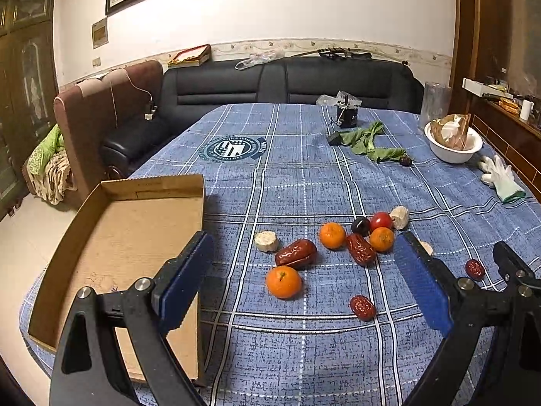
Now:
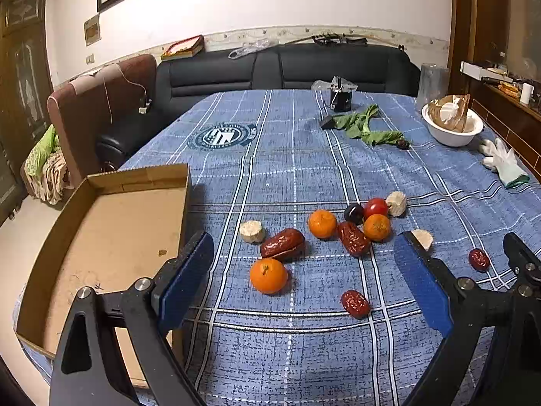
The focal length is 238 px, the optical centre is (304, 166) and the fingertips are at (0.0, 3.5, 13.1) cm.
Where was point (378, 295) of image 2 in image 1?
[383, 300]
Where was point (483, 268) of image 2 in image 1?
[479, 277]
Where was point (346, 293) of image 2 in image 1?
[355, 298]
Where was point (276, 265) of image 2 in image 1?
[291, 272]
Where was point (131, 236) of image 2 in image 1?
[147, 243]
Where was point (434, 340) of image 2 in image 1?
[433, 341]
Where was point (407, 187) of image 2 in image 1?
[409, 202]
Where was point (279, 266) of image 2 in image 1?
[294, 273]
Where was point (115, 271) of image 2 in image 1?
[131, 275]
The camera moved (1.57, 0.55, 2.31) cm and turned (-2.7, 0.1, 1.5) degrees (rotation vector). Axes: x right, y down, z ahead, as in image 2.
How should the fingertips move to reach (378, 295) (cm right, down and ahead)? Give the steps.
Match in image 1: (383, 300)
Lens distortion: too large to triangulate
Depth ≈ 20.1 cm
Right of the camera ≈ 7.2 cm
Down from the camera ≈ 12.6 cm
From the fingertips = (right, down, depth) − fingertips = (7.2, 12.6, 20.1) − (0.0, 3.5, 13.1) = (7.2, 9.1, 7.0) cm
Between the fingers? no
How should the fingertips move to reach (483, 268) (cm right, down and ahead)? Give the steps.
Match in image 1: (479, 277)
Lens distortion: too large to triangulate
Depth ≈ 19.5 cm
Right of the camera ≈ 20.4 cm
Down from the camera ≈ 11.7 cm
From the fingertips = (right, down, depth) − fingertips = (20.4, 11.7, 19.5) − (0.0, 3.5, 13.1) = (20.4, 8.2, 6.4) cm
Between the fingers? no
